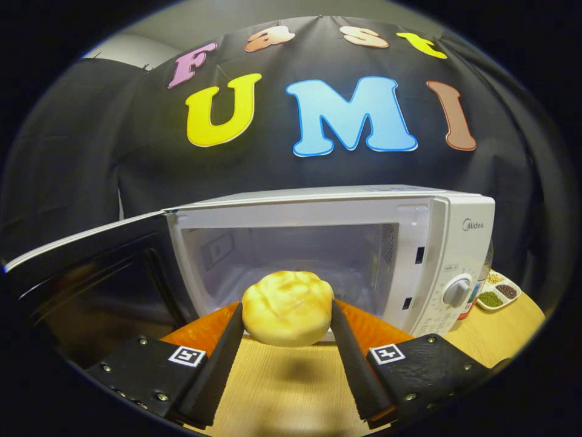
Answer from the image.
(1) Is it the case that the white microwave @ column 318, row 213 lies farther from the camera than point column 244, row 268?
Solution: nope
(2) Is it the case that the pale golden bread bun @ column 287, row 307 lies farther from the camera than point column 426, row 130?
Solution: nope
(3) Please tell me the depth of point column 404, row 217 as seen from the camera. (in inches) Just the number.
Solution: 6.5
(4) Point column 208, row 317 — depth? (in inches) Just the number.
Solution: 4.2
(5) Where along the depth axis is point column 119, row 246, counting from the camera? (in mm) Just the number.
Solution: 130
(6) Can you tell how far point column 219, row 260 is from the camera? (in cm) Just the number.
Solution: 32.6
